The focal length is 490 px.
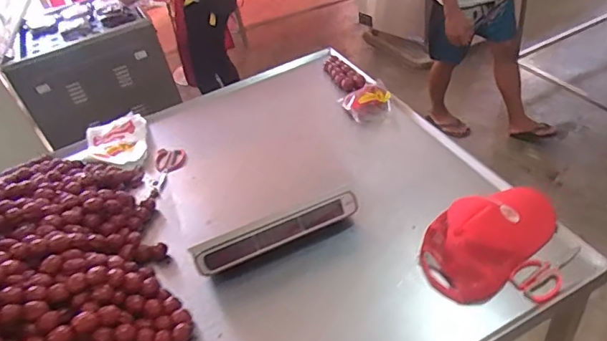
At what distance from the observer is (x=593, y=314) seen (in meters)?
1.906

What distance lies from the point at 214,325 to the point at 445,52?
1922mm

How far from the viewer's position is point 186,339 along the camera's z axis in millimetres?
961

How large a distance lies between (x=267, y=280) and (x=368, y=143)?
0.585 meters

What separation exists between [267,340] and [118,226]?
51.7cm

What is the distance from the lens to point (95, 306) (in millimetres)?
955

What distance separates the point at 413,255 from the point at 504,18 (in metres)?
1.828

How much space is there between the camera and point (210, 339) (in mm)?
953

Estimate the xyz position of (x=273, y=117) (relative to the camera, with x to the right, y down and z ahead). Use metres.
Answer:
(-0.101, -0.180, 1.674)

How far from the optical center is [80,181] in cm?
137.2

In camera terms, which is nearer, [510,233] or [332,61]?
[510,233]

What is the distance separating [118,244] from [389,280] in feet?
2.079

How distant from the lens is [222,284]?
41.11 inches

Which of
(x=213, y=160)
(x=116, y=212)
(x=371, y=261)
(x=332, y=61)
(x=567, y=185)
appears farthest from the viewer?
(x=567, y=185)

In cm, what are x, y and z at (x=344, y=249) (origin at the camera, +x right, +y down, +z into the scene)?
(9.0, 17.2, 105.8)

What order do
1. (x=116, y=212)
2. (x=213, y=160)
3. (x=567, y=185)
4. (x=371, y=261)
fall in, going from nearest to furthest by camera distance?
(x=371, y=261), (x=116, y=212), (x=213, y=160), (x=567, y=185)

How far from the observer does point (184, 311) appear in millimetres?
998

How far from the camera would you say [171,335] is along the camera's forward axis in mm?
948

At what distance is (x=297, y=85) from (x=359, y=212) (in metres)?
0.789

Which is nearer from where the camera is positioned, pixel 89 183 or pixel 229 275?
pixel 229 275

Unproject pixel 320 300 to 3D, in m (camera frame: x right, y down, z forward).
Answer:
(0.035, 0.267, 1.001)

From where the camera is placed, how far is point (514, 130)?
2.732 m

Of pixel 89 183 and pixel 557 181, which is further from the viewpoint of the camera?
pixel 557 181
